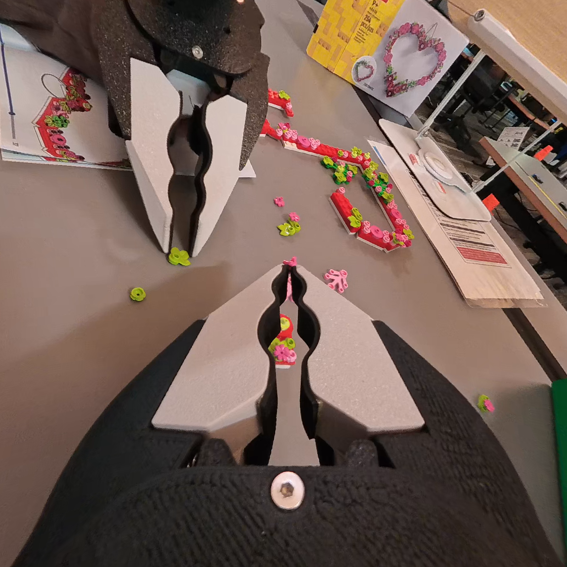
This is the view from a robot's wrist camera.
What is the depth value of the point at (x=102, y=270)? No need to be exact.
Roughly 17 centimeters.
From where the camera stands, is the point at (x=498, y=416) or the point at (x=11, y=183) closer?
The point at (x=11, y=183).
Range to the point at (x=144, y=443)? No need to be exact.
Roughly 6 centimeters.
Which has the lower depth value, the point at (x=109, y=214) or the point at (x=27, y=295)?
The point at (x=27, y=295).
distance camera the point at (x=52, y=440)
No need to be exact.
Roughly 12 centimeters.
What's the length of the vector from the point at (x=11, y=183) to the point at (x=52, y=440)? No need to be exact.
Roughly 15 centimeters.
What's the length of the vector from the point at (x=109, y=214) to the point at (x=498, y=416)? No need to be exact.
Roughly 34 centimeters.
